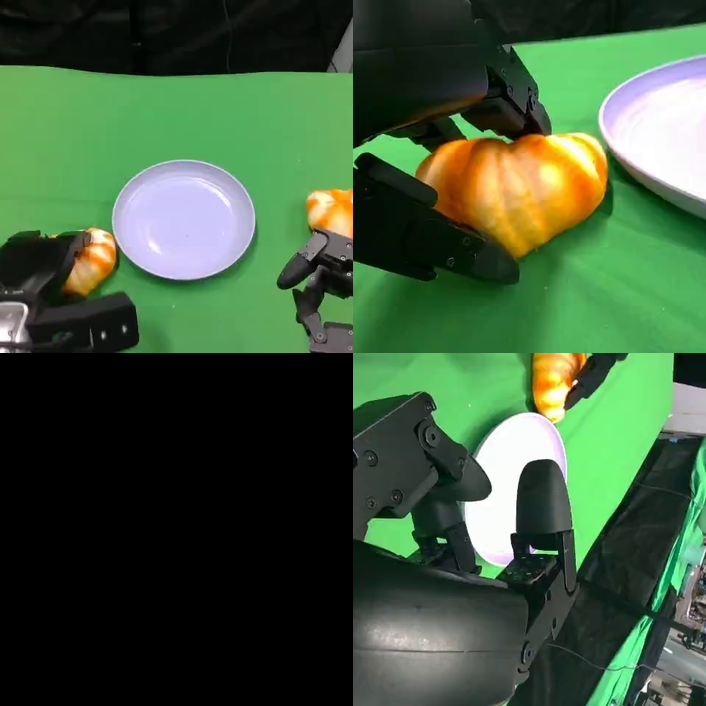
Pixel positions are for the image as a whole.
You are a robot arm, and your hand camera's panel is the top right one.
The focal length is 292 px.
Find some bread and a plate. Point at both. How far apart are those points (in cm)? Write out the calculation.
Bread: pixel (522, 187), depth ≈ 12.4 cm
Plate: pixel (673, 132), depth ≈ 19.0 cm
Offset across the image ≈ 11.2 cm
Depth offset = 19.0 - 12.4 = 6.6 cm
Distance = √(offset across the image² + depth offset²) = √(11.2² + 6.6²) = 13.0 cm
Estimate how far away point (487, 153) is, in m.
0.13
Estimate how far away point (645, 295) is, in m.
0.11
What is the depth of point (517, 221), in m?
0.12
